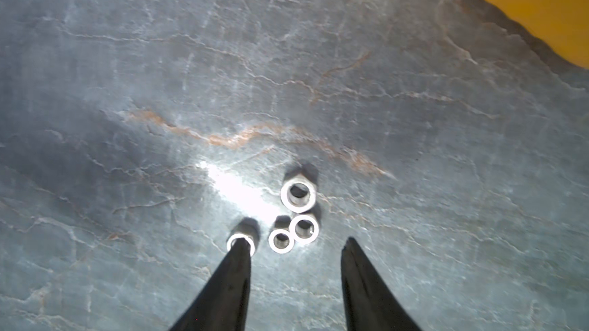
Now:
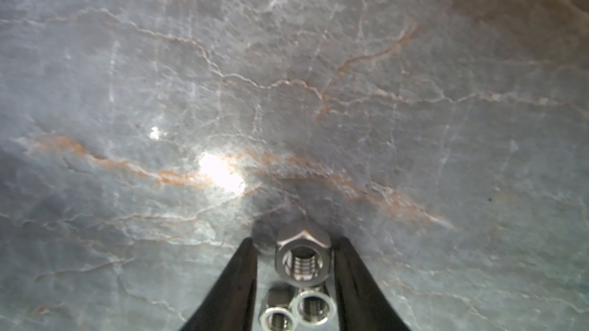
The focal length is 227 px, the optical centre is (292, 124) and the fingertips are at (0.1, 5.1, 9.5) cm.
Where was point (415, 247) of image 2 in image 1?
[371, 192]
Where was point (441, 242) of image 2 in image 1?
[388, 188]
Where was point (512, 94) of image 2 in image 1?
[425, 93]
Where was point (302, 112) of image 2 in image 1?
[301, 100]
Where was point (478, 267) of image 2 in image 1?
[413, 207]
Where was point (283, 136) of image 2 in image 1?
[289, 115]
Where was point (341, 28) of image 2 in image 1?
[325, 51]
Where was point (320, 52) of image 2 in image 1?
[313, 65]
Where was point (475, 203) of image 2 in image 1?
[408, 161]
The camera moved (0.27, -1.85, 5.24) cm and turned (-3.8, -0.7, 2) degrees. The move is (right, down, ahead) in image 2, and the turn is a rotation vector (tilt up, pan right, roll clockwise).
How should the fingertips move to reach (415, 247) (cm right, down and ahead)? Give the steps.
In image 1: (371, 192)
Lens distortion: small
Without the rotation = (371, 192) rotated by (3.8, 0.7, -2) degrees = (375, 173)
Disparity in y = 173 − 247 = -74 px
Pixels from centre = 173 − 124 = 49 px
Depth = (focal length × move down − pixels from centre × move ahead) / disparity = (227 × (-1.85) − 49 × 5.24) / (-74) = (-419.95 − 256.76) / (-74) = -676.71 / (-74) = 9.1 cm
Right of the camera ≈ 4.9 cm
Down from the camera ≈ 4.7 cm
Offset = (right, down, depth) − fingertips = (4.9, 4.7, 9.1) − (0.1, 5.1, 9.5) = (4.8, -0.4, -0.4) cm
Would the fingertips close on that exact spot? maybe
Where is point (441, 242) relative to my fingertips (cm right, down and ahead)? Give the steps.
In image 1: (388, 188)
Lens distortion: small
Without the rotation = (388, 188) rotated by (3.8, 0.7, -2) degrees = (392, 169)
Disparity in y = 169 − 242 = -73 px
Pixels from centre = 169 − 124 = 45 px
Depth = (focal length × move down − pixels from centre × move ahead) / disparity = (227 × (-1.85) − 45 × 5.24) / (-73) = (-419.95 − 235.8) / (-73) = -655.75 / (-73) = 9.0 cm
Right of the camera ≈ 5.9 cm
Down from the camera ≈ 4.4 cm
Offset = (right, down, depth) − fingertips = (5.9, 4.4, 9.0) − (0.1, 5.1, 9.5) = (5.8, -0.7, -0.5) cm
Would the fingertips close on that exact spot? no
